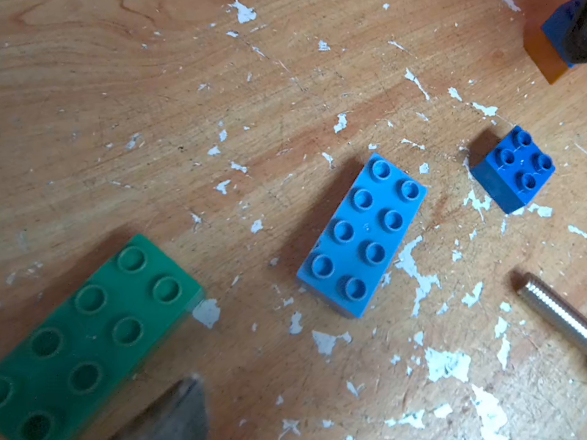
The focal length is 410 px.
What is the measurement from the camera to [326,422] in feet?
0.599

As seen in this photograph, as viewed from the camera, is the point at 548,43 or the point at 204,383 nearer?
the point at 204,383

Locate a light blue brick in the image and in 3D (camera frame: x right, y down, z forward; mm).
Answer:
(360,235), at (30, 6, 181)

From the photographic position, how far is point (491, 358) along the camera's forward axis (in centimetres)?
19.0

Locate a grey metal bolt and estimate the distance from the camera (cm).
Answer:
(573,326), 18.2 cm

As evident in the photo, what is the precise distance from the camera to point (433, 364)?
0.189 meters

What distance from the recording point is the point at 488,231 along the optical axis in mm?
205

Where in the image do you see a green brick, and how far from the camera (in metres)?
(84, 349), 0.170 metres

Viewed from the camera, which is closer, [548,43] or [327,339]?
[327,339]

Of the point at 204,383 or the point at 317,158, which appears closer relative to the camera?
the point at 204,383

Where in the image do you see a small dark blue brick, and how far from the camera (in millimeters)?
(513, 169), 195 millimeters

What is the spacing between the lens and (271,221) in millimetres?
200

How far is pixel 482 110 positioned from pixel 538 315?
11.3cm

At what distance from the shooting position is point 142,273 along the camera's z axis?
0.575ft

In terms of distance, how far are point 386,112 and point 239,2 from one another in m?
0.097

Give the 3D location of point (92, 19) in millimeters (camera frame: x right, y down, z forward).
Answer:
(-91, -90, 217)

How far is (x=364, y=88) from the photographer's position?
219 mm

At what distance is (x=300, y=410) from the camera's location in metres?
0.183

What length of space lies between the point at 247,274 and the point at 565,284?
0.540 feet

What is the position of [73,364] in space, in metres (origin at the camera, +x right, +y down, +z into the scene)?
(-0.069, 0.043, 0.168)

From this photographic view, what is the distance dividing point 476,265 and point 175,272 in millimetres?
137
